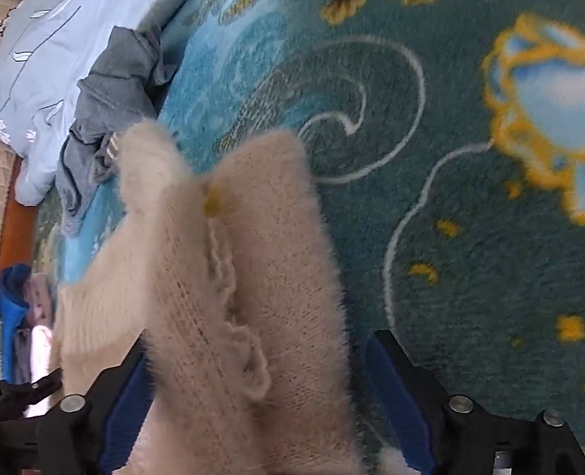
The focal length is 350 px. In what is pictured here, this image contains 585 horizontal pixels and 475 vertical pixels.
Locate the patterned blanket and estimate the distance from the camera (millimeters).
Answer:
(510, 238), 98 millimeters

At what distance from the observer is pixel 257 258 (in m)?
0.130

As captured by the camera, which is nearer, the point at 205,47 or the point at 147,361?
the point at 147,361

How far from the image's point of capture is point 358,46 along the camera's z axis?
0.158 m

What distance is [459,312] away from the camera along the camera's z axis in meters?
0.106

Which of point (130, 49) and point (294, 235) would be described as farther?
point (130, 49)

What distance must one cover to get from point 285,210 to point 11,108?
3.361ft

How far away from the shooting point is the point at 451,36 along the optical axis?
0.121 metres

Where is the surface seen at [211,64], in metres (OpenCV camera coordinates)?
(-0.066, -0.148, 0.263)

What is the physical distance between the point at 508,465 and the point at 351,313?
86 millimetres

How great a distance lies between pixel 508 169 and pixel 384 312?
0.229 ft

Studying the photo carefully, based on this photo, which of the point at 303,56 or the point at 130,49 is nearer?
the point at 303,56

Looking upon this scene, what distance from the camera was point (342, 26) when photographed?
0.549 feet

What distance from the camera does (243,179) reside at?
139 millimetres

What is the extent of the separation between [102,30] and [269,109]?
49.2 cm

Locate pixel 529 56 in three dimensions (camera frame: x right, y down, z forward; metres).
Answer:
(0.093, -0.068, 0.096)

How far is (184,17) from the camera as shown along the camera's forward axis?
0.344 m

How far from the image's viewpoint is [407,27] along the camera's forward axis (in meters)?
0.137
